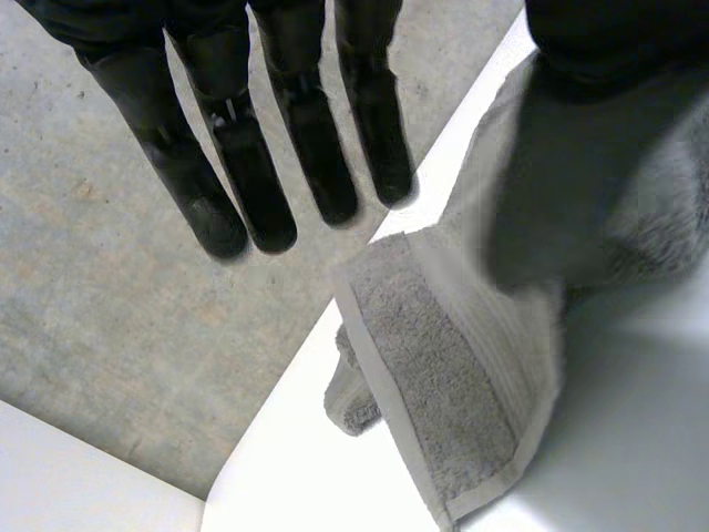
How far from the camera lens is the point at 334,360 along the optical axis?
51.5cm

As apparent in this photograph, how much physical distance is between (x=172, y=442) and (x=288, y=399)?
0.24 metres

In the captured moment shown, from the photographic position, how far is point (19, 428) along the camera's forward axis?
59.1 centimetres

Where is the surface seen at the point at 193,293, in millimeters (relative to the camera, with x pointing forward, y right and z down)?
(690, -258, 37)

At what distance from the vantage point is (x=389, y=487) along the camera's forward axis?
266 mm

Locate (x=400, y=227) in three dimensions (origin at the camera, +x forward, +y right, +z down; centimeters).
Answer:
(62.9, 6.5, -6.1)

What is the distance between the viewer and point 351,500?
0.969 feet

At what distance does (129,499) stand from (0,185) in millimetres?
482

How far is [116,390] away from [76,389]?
0.06 metres

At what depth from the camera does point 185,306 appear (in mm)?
688

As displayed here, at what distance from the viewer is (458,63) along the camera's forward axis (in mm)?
782

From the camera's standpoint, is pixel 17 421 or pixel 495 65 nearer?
pixel 17 421

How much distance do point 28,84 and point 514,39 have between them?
2.521 feet

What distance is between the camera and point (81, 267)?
0.65 m

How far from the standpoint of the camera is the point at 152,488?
642mm

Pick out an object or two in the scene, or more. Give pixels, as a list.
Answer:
- towel [443,378]
